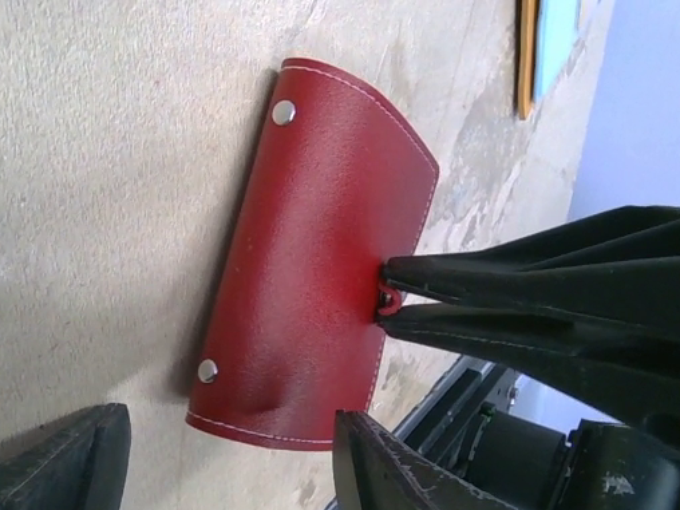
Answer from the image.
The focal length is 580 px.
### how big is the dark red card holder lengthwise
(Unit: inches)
4.1

